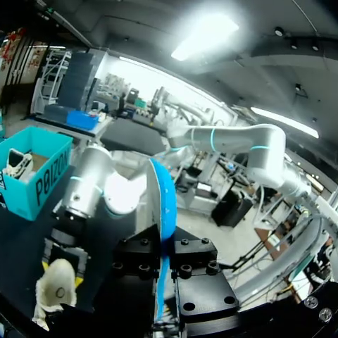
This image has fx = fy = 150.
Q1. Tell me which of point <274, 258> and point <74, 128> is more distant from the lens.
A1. point <74, 128>

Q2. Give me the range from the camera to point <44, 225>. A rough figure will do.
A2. approximately 334 millimeters

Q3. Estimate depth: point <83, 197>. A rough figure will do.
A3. approximately 317 millimeters

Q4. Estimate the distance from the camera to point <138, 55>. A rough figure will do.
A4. approximately 4034 millimeters

